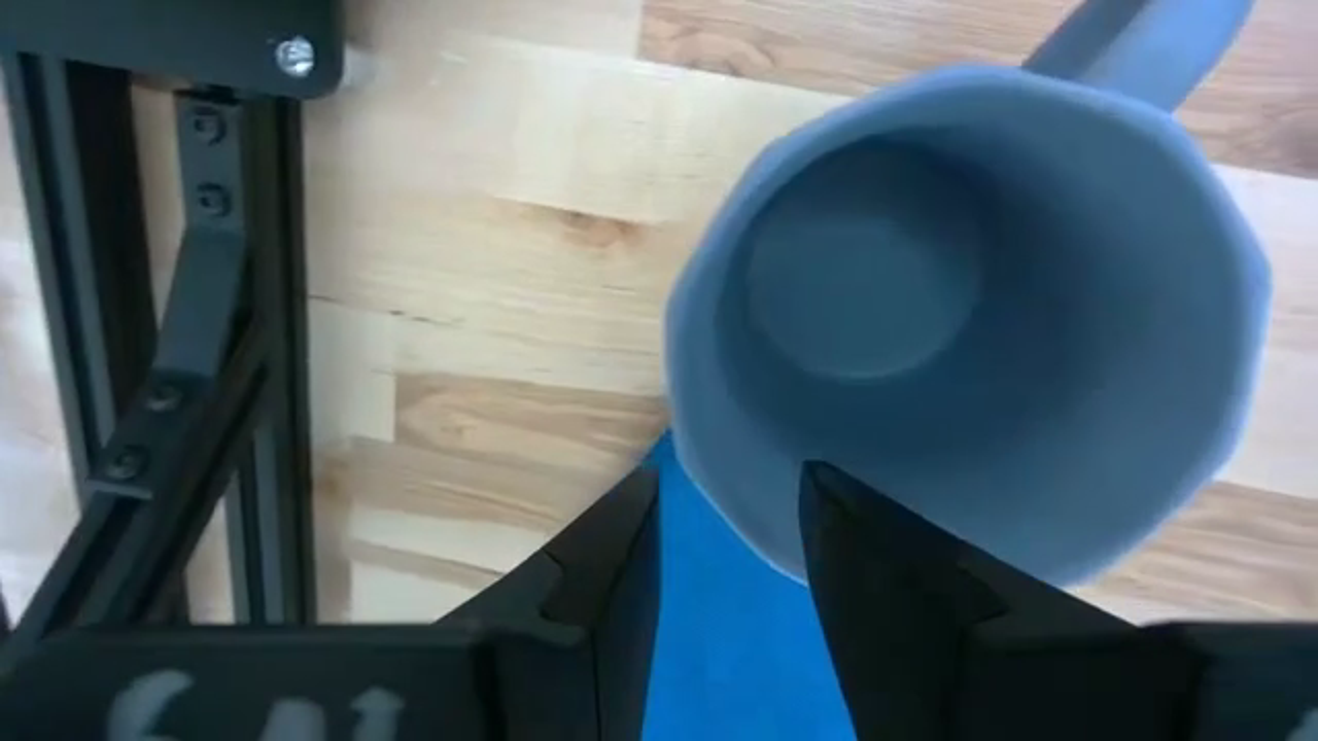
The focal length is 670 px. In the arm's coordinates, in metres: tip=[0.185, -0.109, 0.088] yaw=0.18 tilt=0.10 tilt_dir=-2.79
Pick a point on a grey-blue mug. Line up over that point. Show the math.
Grey-blue mug: at (968, 305)
Spot straight below the gripper: (731, 322)
Error right in the picture ~ 0.062 m
Error up in the picture ~ 0.012 m
Picture right, in the arm's axes = (cos(yaw), sin(yaw)) = (cos(0.18), sin(0.18)) = (0.984, 0.179)
Picture up, in the arm's axes = (-sin(yaw), cos(yaw)) = (-0.179, 0.984)
Move = error right * picture right + error up * picture up = 0.062 * (0.984, 0.179) + 0.012 * (-0.179, 0.984) = (0.059, 0.023) m
Goal = tip + move = (0.185, -0.109) + (0.059, 0.023) = (0.244, -0.086) m
Distance to move = sqrt(0.059**2 + 0.023**2) = 0.063 m
Lined up to begin with (within 0.02 m)? 0.063 >= 0.02, so no
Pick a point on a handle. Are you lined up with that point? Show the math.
Handle: at (1137, 48)
Spot straight below the gripper: (731, 322)
Error right in the picture ~ 0.057 m
Error up in the picture ~ 0.067 m
Picture right, in the arm's axes = (cos(yaw), sin(yaw)) = (cos(0.18), sin(0.18)) = (0.984, 0.179)
Picture up, in the arm's axes = (-sin(yaw), cos(yaw)) = (-0.179, 0.984)
Move = error right * picture right + error up * picture up = 0.057 * (0.984, 0.179) + 0.067 * (-0.179, 0.984) = (0.044, 0.076) m
Goal = tip + move = (0.185, -0.109) + (0.044, 0.076) = (0.229, -0.033) m
Distance to move = sqrt(0.044**2 + 0.076**2) = 0.088 m
Lined up (within 0.02 m)? 0.088 >= 0.02, so no
